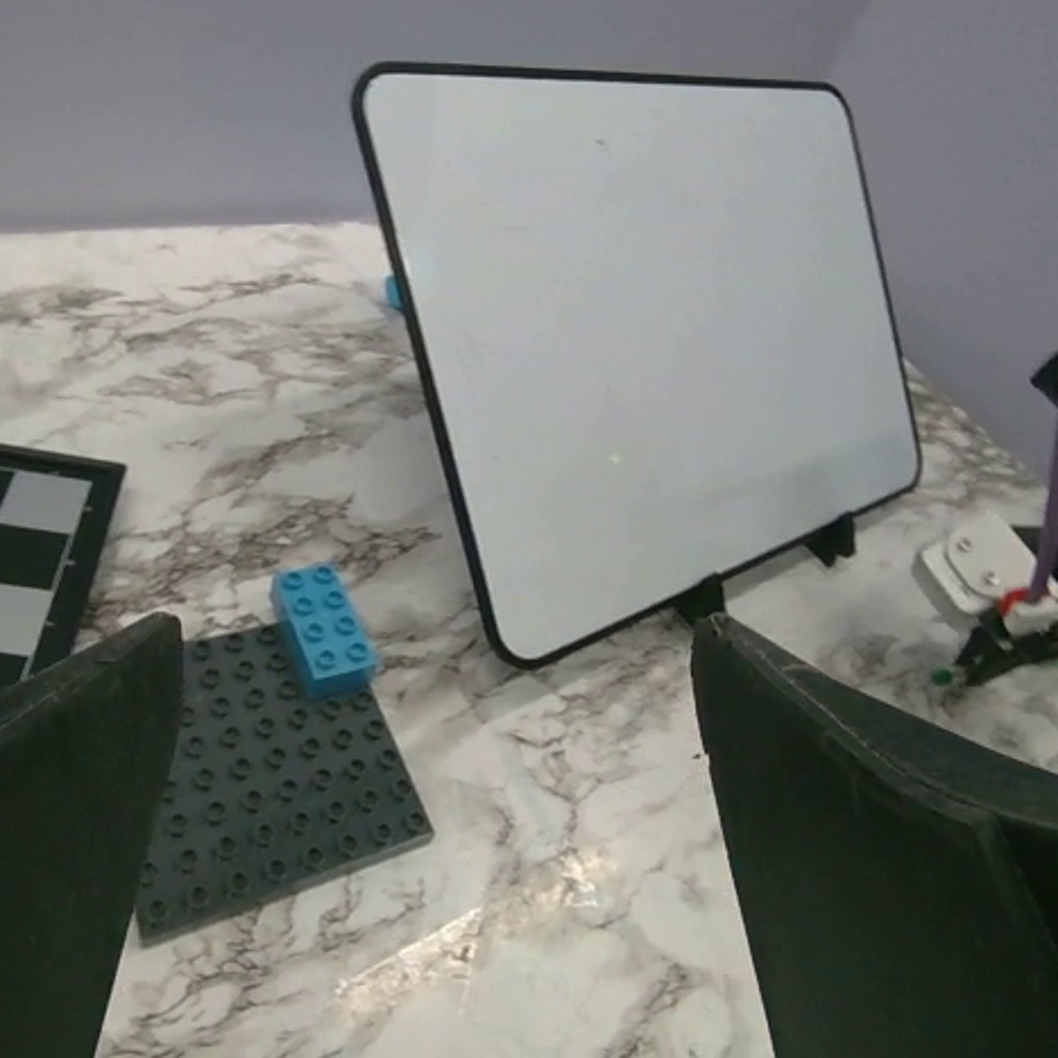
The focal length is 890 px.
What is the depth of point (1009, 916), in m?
0.06
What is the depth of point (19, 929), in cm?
9.5
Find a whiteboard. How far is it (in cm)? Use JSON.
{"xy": [637, 266], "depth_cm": 49.7}
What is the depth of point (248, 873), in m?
0.36
